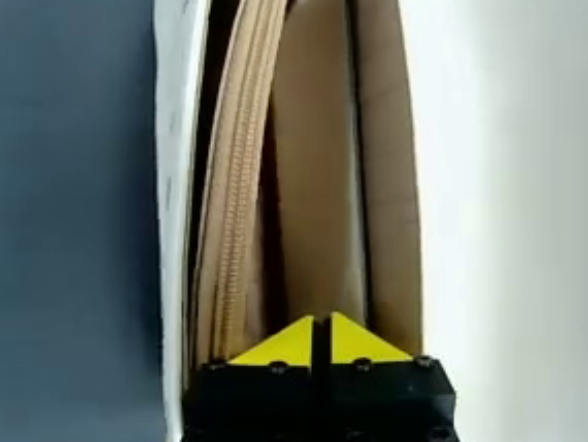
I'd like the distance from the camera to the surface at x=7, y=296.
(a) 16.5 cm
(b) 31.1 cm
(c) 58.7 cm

a

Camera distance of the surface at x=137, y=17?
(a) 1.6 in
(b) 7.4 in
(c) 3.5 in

b

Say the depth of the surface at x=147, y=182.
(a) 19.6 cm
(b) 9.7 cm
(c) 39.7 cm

a

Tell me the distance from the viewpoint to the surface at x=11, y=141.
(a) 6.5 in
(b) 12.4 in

a

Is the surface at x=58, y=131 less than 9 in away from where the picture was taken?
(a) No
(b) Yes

b

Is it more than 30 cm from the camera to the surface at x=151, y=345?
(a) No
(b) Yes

a

